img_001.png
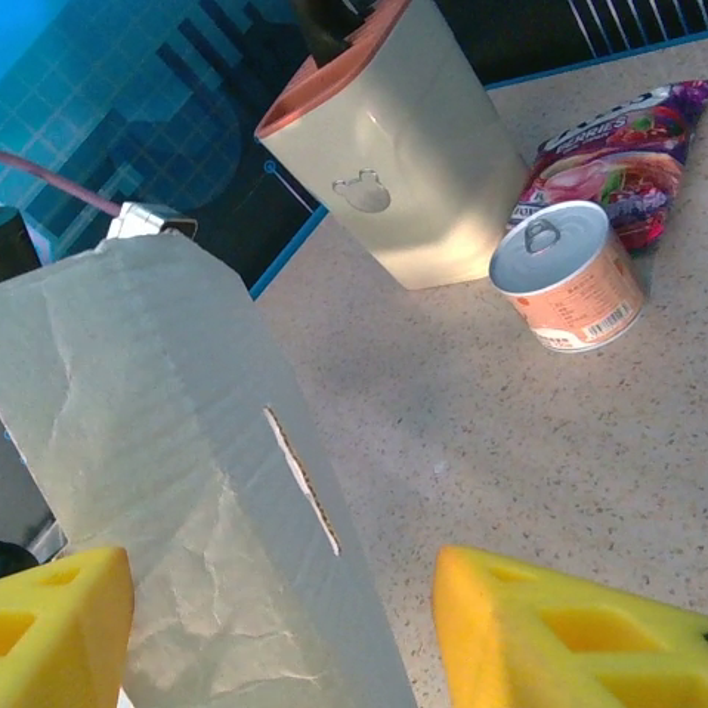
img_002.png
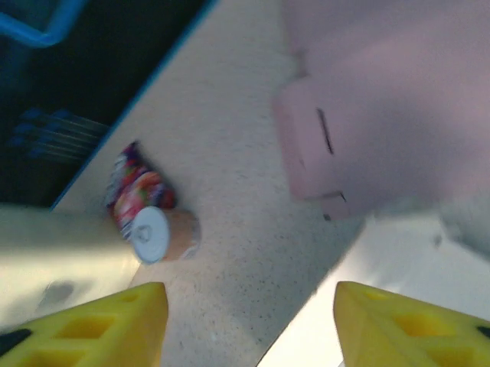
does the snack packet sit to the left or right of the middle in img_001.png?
right
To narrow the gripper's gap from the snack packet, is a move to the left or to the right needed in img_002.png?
left
